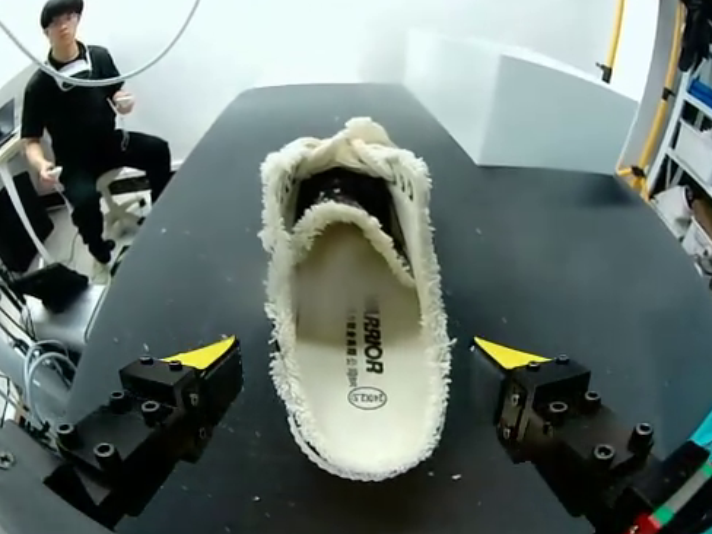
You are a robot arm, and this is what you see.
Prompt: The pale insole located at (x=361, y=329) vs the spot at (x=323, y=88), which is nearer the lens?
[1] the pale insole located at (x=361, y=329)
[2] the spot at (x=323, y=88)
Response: 1

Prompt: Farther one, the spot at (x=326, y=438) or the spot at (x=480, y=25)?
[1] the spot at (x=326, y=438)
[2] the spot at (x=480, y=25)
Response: 2

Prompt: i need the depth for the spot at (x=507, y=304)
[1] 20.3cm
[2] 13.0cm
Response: 1

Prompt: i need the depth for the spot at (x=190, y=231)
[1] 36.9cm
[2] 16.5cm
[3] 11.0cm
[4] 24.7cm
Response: 4

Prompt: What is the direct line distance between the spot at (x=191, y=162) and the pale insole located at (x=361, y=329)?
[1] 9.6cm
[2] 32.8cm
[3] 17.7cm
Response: 2

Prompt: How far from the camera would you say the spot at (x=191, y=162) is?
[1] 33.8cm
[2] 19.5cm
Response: 1

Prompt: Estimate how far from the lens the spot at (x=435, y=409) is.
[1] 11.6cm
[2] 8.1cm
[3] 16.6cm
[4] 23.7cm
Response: 1

